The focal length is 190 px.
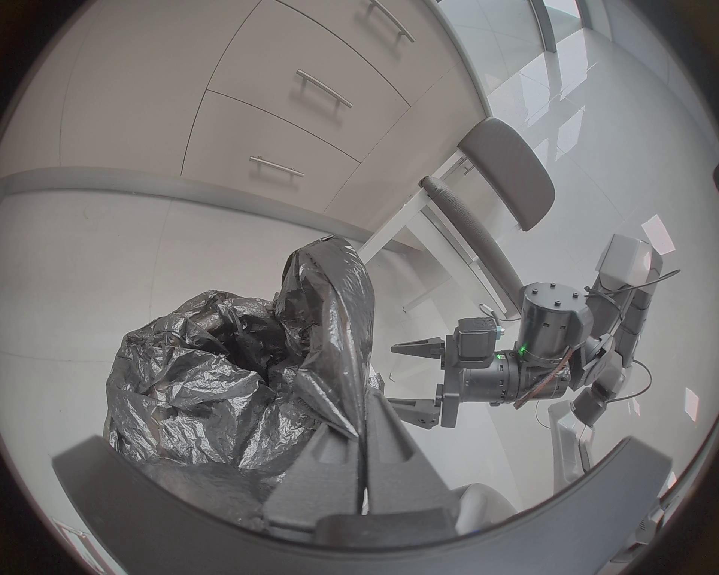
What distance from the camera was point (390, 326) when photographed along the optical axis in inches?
29.51

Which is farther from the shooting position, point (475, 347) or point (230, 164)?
point (230, 164)

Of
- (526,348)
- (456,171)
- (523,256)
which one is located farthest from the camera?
(523,256)

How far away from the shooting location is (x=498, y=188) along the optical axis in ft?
1.679

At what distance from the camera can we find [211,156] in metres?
0.337

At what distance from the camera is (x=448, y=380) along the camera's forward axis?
16.1 cm

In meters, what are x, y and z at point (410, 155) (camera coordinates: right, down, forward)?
(0.175, -0.446, 0.566)

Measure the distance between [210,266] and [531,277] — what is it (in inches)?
51.77

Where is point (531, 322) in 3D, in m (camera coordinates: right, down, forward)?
(0.146, 0.030, 0.128)

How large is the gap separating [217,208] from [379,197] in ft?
1.864

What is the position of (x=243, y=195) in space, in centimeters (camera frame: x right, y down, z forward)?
(-36.9, -29.3, 52.5)

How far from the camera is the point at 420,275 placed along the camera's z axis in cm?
125.0

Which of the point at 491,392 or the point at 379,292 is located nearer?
the point at 491,392

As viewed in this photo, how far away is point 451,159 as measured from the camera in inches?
20.89

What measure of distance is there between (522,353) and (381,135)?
60.6 cm

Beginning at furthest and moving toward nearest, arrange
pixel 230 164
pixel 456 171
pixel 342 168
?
pixel 456 171
pixel 342 168
pixel 230 164

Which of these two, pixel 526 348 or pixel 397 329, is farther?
pixel 397 329

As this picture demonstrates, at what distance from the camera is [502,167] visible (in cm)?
47.2

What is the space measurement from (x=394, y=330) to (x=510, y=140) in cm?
80.0

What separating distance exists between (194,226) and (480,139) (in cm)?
89.2

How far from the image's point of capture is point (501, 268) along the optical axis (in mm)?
303

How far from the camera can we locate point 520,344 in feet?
0.484

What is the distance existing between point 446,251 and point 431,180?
0.129 metres
